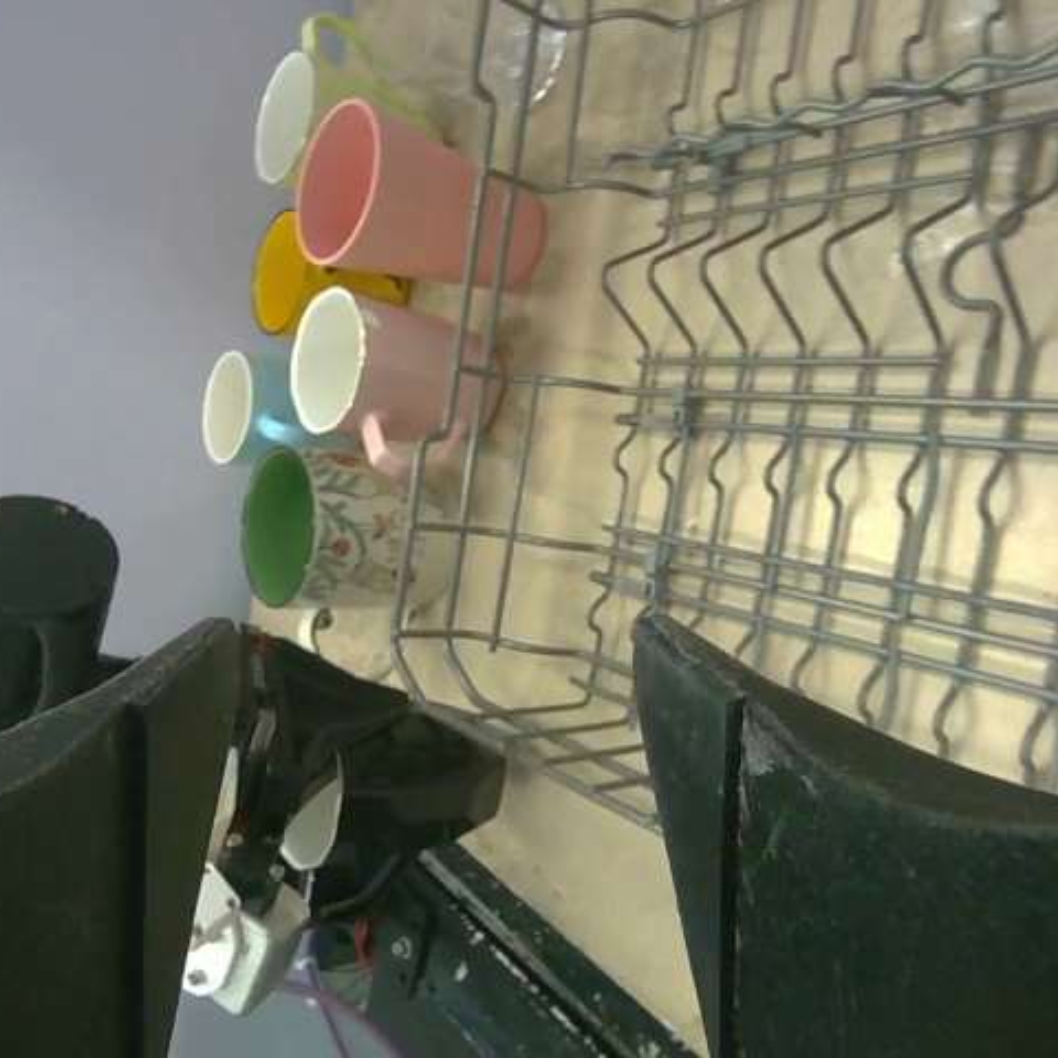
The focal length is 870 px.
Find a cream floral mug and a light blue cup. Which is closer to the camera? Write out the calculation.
Cream floral mug: at (325, 516), depth ≈ 50.7 cm
Light blue cup: at (245, 413), depth ≈ 65.1 cm
Compare the depths: 50.7 < 65.1
Answer: cream floral mug
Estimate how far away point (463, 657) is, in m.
0.56
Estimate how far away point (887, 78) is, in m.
0.35
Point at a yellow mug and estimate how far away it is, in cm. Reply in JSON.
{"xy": [276, 263], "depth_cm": 64.7}
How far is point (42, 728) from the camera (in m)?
0.10
